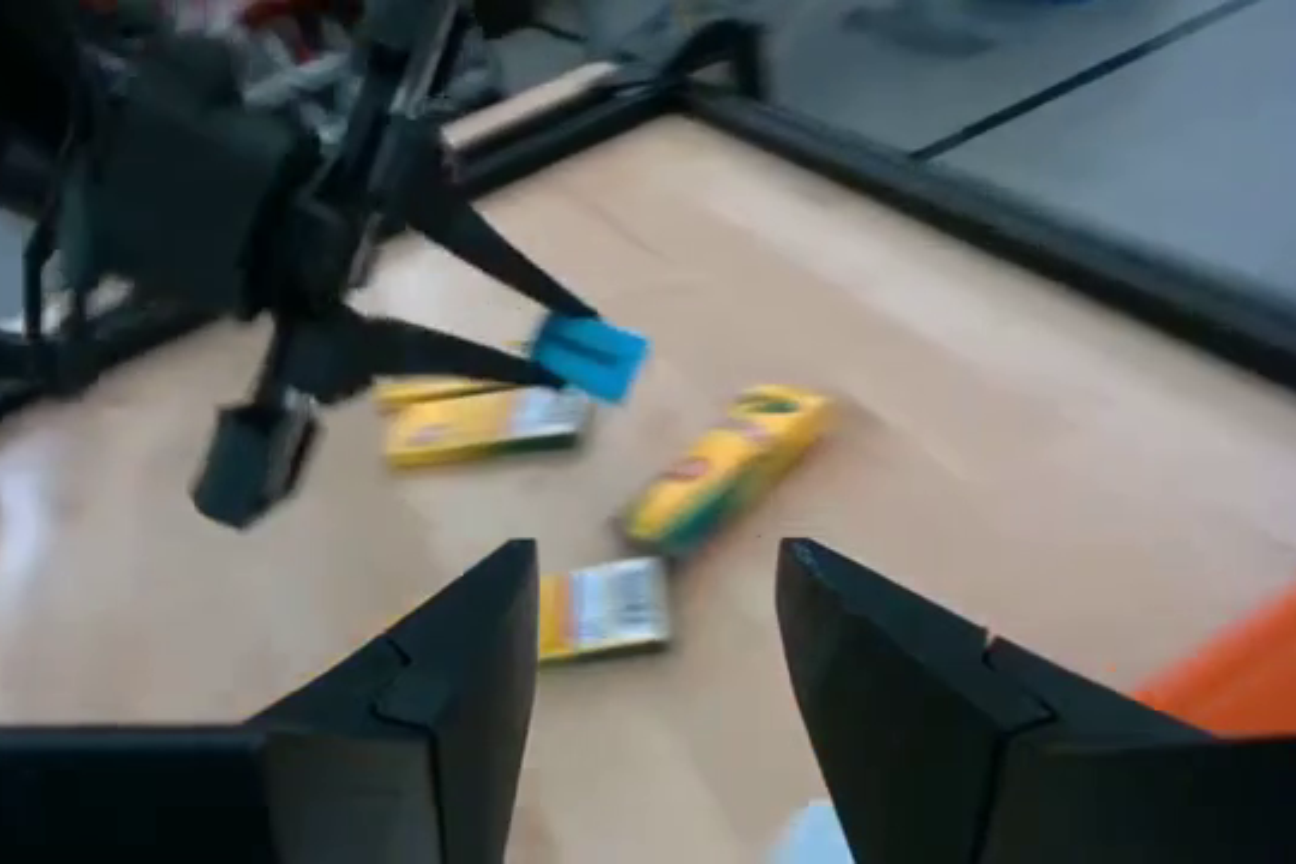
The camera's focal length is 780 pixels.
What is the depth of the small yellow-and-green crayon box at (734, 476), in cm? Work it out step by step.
Physical size ≈ 3.3 cm
Endpoints: (698, 439), (756, 499)
Apparent size = sqrt((756 - 698)^2 + (499 - 439)^2) = 83 px
Distance from the camera = focal length * physical size / apparent size = 780 * 3.3 / 83 = 31.0 cm
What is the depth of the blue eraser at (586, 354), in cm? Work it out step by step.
Physical size ≈ 2.1 cm
Endpoints: (573, 384), (601, 323)
Apparent size = sqrt((601 - 573)^2 + (384 - 323)^2) = 67 px
Distance from the camera = focal length * physical size / apparent size = 780 * 2.1 / 67 = 24.4 cm
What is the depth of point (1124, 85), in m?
2.136
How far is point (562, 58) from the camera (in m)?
3.127
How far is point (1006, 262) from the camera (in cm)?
37.1
